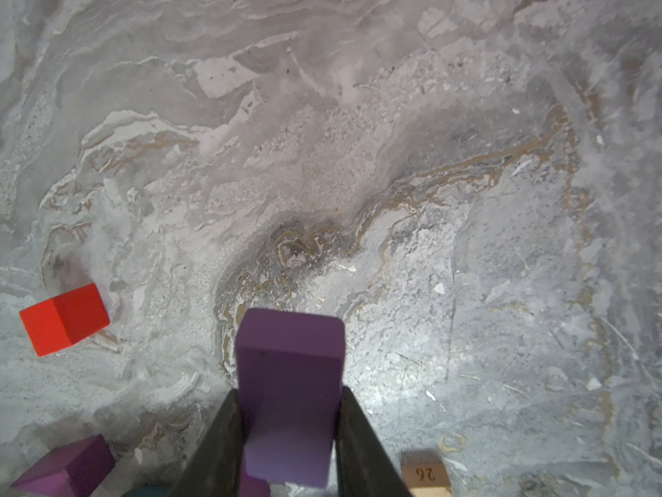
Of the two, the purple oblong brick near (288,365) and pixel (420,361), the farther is pixel (420,361).
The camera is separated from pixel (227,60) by 15 cm.
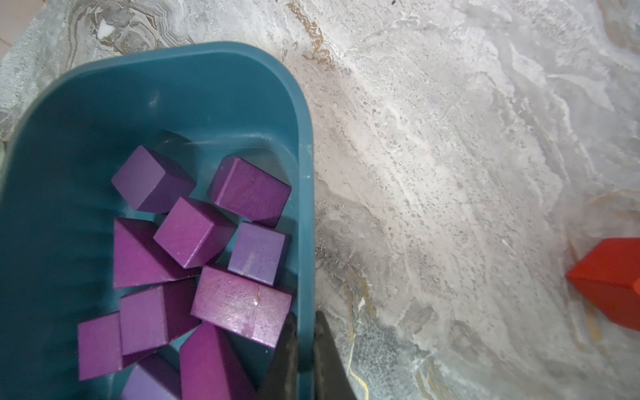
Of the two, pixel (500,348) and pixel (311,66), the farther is pixel (311,66).
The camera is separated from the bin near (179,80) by 12 cm.
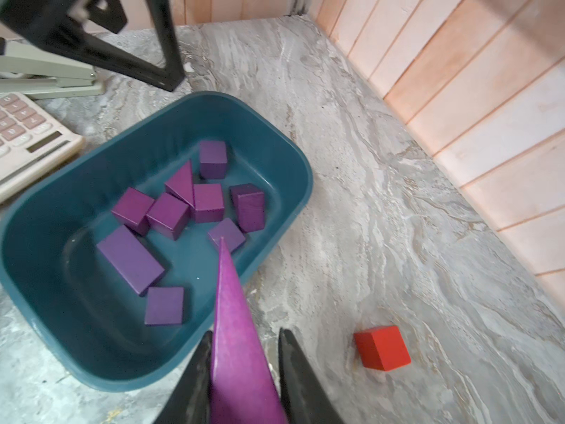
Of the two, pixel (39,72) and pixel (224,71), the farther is pixel (224,71).
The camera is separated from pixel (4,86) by 23 cm.
